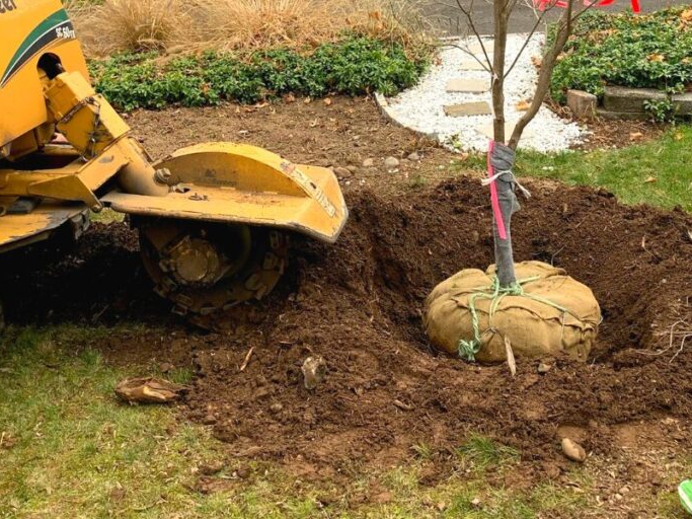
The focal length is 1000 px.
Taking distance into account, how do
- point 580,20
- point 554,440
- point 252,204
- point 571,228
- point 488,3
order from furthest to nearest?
point 488,3, point 580,20, point 571,228, point 252,204, point 554,440

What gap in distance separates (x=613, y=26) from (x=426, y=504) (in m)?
6.62

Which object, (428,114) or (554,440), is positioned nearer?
(554,440)

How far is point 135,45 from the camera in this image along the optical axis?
970 cm

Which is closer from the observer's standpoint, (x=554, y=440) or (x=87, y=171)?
(x=554, y=440)

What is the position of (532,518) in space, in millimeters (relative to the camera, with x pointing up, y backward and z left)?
(-887, -3460, -639)

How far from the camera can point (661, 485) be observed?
11.8 feet

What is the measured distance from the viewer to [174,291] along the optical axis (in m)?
4.81

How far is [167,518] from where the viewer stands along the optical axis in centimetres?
356

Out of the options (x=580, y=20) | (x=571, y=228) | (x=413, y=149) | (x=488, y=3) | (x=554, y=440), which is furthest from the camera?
(x=488, y=3)

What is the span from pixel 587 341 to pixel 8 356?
2672 millimetres

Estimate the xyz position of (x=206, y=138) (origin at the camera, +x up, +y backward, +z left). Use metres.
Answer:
(0.93, -7.70, 1.08)

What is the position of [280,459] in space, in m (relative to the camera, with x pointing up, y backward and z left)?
(-0.76, -3.82, 0.25)

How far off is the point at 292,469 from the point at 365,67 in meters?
5.27

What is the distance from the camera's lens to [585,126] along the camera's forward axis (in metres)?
7.50

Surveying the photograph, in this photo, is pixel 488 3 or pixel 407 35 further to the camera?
pixel 488 3

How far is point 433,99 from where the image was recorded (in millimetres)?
8161

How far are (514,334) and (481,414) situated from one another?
1.90 ft

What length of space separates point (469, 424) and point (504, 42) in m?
1.56

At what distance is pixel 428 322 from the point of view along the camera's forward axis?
4702 millimetres

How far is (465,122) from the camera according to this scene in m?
7.68

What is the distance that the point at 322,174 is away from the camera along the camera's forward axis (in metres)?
4.99

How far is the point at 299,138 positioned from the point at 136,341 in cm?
315
